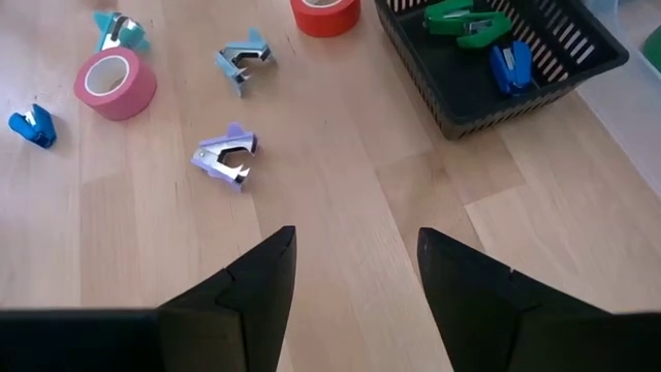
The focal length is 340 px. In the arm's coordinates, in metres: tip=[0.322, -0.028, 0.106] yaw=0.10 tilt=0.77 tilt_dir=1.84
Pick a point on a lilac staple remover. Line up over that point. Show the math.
Lilac staple remover: at (221, 154)
Spot straight below the gripper: (375, 283)
Offset right in the image ~ -0.112 m
Offset up in the image ~ 0.095 m
Image right, in the arm's axes = (cos(yaw), sin(yaw)) = (cos(0.10), sin(0.10)) = (0.995, 0.100)
Image up, in the arm's axes = (-sin(yaw), cos(yaw)) = (-0.100, 0.995)
Move = offset right * image right + offset up * image up = -0.112 * (0.995, 0.100) + 0.095 * (-0.100, 0.995) = (-0.121, 0.083) m
Goal = tip + move = (0.322, -0.028) + (-0.121, 0.083) = (0.201, 0.055) m
Length of the move = sqrt((-0.121)**2 + 0.083**2) = 0.147 m
Already lined up (within 0.02 m)? 0.147 >= 0.02, so no
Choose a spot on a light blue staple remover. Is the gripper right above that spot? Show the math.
Light blue staple remover: at (234, 62)
Spot straight below the gripper: (375, 283)
Offset right in the image ~ -0.112 m
Offset up in the image ~ 0.185 m
Image right, in the arm's axes = (cos(yaw), sin(yaw)) = (cos(0.10), sin(0.10)) = (0.995, 0.100)
Image up, in the arm's axes = (-sin(yaw), cos(yaw)) = (-0.100, 0.995)
Move = offset right * image right + offset up * image up = -0.112 * (0.995, 0.100) + 0.185 * (-0.100, 0.995) = (-0.130, 0.173) m
Goal = tip + move = (0.322, -0.028) + (-0.130, 0.173) = (0.192, 0.145) m
Length of the move = sqrt((-0.130)**2 + 0.173**2) = 0.216 m
Lined up (within 0.02 m)? 0.216 >= 0.02, so no
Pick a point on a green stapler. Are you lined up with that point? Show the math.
Green stapler: at (466, 21)
Spot straight below the gripper: (375, 283)
Offset right in the image ~ 0.082 m
Offset up in the image ~ 0.199 m
Image right, in the arm's axes = (cos(yaw), sin(yaw)) = (cos(0.10), sin(0.10)) = (0.995, 0.100)
Image up, in the arm's axes = (-sin(yaw), cos(yaw)) = (-0.100, 0.995)
Move = offset right * image right + offset up * image up = 0.082 * (0.995, 0.100) + 0.199 * (-0.100, 0.995) = (0.062, 0.206) m
Goal = tip + move = (0.322, -0.028) + (0.062, 0.206) = (0.384, 0.178) m
Length of the move = sqrt(0.062**2 + 0.206**2) = 0.215 m
Lined up (within 0.02 m)? 0.215 >= 0.02, so no
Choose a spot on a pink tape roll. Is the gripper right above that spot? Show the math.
Pink tape roll: at (114, 84)
Spot straight below the gripper: (375, 283)
Offset right in the image ~ -0.226 m
Offset up in the image ~ 0.174 m
Image right, in the arm's axes = (cos(yaw), sin(yaw)) = (cos(0.10), sin(0.10)) = (0.995, 0.100)
Image up, in the arm's axes = (-sin(yaw), cos(yaw)) = (-0.100, 0.995)
Move = offset right * image right + offset up * image up = -0.226 * (0.995, 0.100) + 0.174 * (-0.100, 0.995) = (-0.242, 0.151) m
Goal = tip + move = (0.322, -0.028) + (-0.242, 0.151) = (0.080, 0.123) m
Length of the move = sqrt((-0.242)**2 + 0.151**2) = 0.285 m
Lined up (within 0.02 m)? 0.285 >= 0.02, so no
